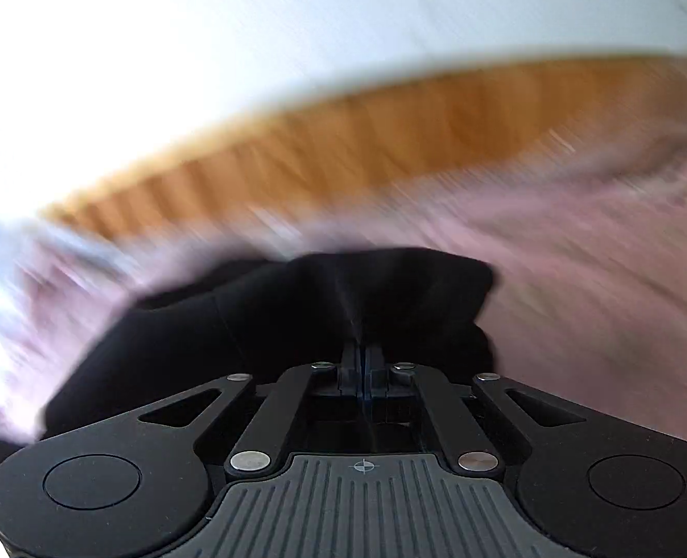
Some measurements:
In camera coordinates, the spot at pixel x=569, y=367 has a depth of 28.6 cm.
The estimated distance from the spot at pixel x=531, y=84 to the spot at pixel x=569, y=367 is 36.5 cm.
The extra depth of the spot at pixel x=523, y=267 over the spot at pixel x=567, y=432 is 34.1 cm.
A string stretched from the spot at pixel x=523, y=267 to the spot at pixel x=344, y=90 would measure 32.2 cm.
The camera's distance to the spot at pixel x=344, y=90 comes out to 46.6 cm.
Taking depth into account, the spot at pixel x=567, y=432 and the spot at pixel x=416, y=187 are 50.8 cm apart.
